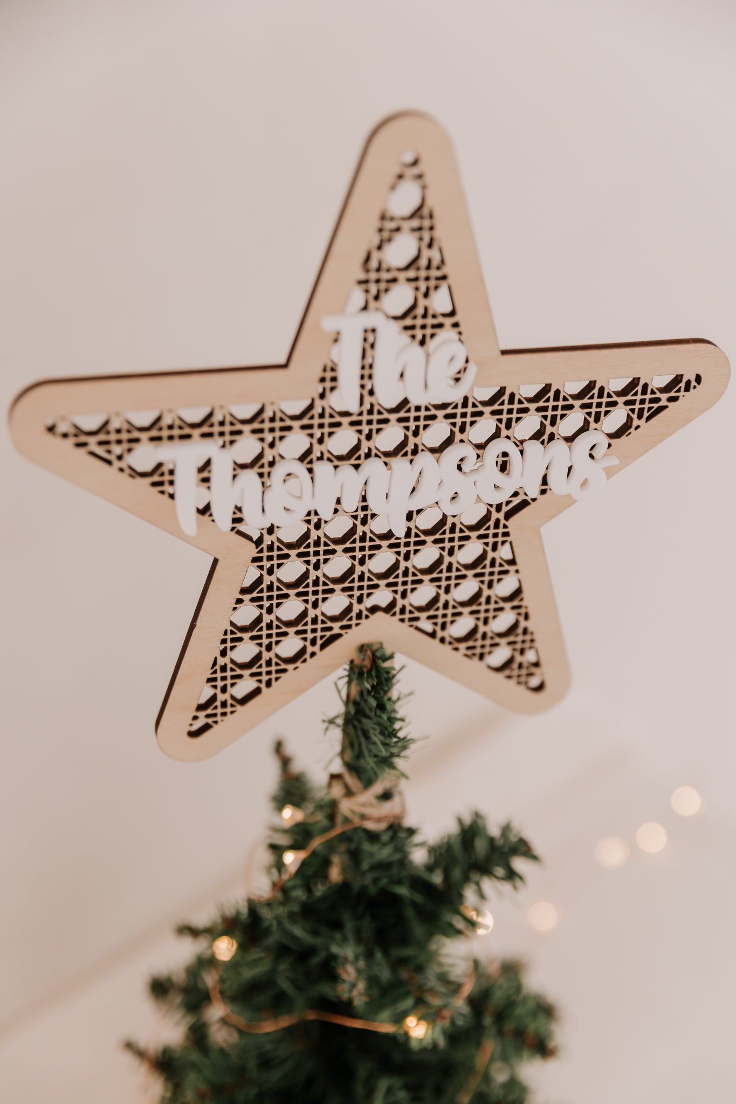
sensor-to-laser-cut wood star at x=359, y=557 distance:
0.321 meters
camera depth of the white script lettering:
0.302 meters
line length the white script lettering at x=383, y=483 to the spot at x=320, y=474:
0.018 meters
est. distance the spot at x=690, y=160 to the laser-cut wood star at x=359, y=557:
0.218 meters
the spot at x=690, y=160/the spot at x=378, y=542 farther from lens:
the spot at x=690, y=160
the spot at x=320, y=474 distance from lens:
0.295 meters
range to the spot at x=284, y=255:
0.411 meters
